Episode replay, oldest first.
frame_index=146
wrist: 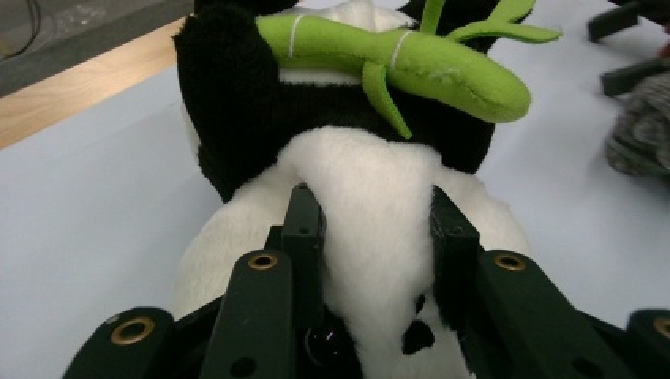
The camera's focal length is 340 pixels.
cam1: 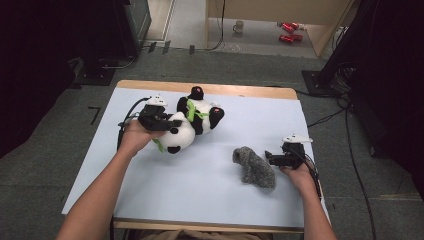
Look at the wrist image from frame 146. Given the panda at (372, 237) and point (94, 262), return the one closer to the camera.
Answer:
the panda at (372, 237)
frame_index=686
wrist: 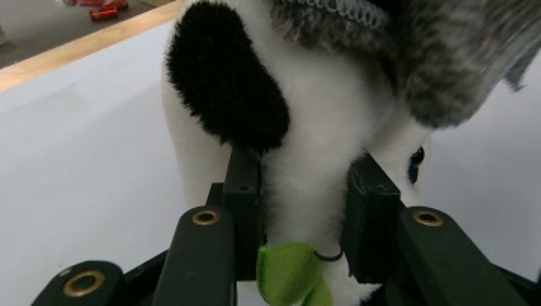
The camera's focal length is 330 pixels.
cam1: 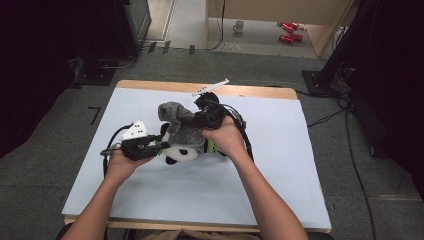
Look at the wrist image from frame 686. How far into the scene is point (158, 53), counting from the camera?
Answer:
348 mm
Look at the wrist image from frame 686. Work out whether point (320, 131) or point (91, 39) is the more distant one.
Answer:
point (91, 39)
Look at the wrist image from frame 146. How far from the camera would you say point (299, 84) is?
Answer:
114 mm
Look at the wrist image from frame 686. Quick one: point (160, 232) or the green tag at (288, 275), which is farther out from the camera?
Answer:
point (160, 232)
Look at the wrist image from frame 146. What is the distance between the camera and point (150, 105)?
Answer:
251 mm
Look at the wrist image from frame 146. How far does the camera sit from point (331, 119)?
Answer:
113 mm
